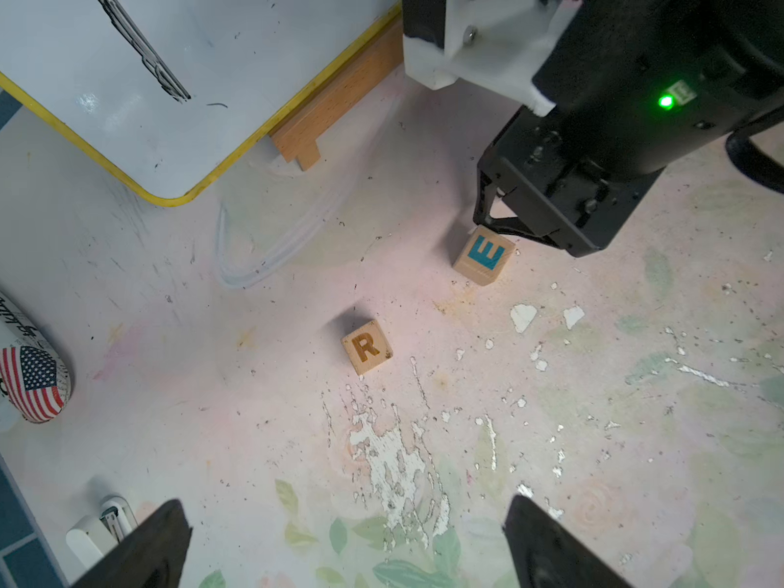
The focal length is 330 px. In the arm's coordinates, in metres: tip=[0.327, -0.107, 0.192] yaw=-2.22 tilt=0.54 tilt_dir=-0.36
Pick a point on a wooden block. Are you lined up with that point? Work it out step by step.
Wooden block: at (367, 348)
Spot straight below the gripper: (382, 389)
Error right in the picture ≈ -0.009 m
Error up in the picture ≈ 0.033 m
Picture right, in the arm's axes = (cos(yaw), sin(yaw)) = (cos(-2.22), sin(-2.22)) = (-0.605, -0.797)
Picture up, in the arm's axes = (-sin(yaw), cos(yaw)) = (0.797, -0.605)
Move = error right × picture right + error up × picture up = -0.009 × (-0.605, -0.797) + 0.033 × (0.797, -0.605) = (0.032, -0.013) m
Goal = tip + move = (0.327, -0.107) + (0.032, -0.013) = (0.359, -0.120) m
Length of the move = √(0.032² + (-0.013)²) = 0.035 m
Lined up (within 0.02 m)? 0.035 ≥ 0.02, so no
